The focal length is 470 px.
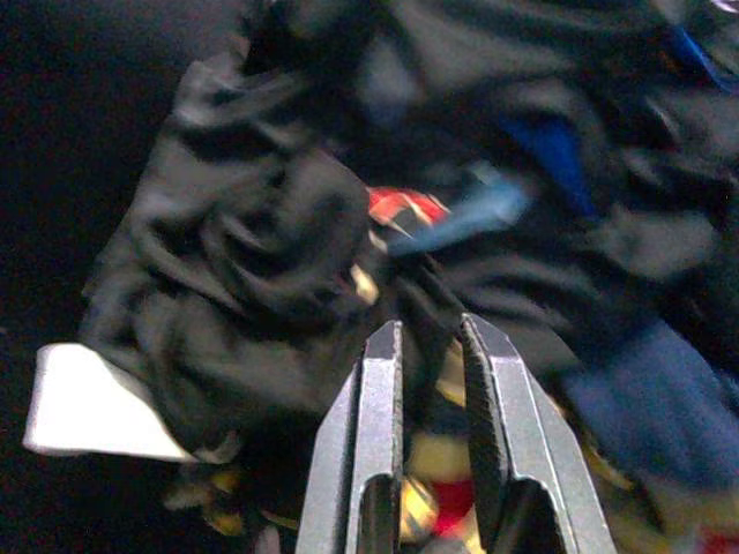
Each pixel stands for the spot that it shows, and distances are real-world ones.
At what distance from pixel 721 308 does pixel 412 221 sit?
0.131 meters

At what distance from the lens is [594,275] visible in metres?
0.190

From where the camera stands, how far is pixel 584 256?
0.626 feet

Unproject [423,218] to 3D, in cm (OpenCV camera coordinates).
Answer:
(2.1, -2.4, 19.4)

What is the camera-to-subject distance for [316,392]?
174 mm

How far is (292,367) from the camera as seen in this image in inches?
6.80

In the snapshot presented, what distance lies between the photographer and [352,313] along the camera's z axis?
187 mm

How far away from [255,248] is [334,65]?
0.084 m

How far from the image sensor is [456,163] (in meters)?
0.199

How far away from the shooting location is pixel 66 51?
0.215m

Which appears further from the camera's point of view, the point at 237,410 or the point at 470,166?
the point at 470,166

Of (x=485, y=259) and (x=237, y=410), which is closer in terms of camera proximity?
(x=237, y=410)

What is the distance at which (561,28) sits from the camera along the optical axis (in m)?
0.166

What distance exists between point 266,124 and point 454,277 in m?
0.102

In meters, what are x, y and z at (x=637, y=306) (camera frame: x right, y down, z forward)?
(0.110, 0.012, 0.191)

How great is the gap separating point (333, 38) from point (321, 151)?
4.5cm

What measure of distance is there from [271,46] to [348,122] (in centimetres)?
4.7

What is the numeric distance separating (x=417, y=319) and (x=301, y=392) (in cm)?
5.5

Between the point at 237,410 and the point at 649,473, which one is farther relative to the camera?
the point at 649,473

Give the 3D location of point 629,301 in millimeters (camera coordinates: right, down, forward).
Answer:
(105, 10, 189)

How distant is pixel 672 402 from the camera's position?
0.194 m
